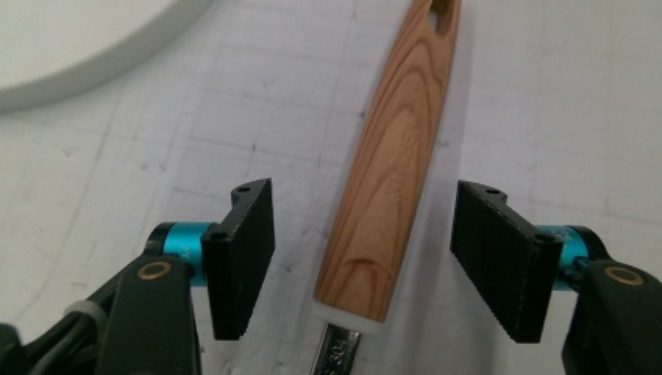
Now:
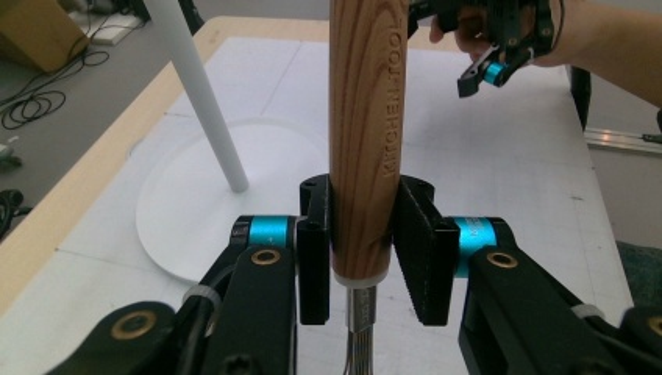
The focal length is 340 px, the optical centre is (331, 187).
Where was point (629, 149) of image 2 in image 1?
out of view
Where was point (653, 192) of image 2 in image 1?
out of view
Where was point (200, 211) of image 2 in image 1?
out of view
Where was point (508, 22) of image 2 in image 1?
out of view
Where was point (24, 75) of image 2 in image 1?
out of view
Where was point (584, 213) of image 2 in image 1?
out of view
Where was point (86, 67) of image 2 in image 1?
out of view
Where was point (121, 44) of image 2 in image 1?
out of view
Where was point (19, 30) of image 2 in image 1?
out of view
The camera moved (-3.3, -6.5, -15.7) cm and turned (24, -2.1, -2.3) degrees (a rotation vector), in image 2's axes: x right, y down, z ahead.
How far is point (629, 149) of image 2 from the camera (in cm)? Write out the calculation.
Same point in image 1: out of view, so can't triangulate
Depth: about 114.8 cm
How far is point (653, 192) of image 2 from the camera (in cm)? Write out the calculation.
Same point in image 1: out of view, so can't triangulate
Depth: about 103.5 cm
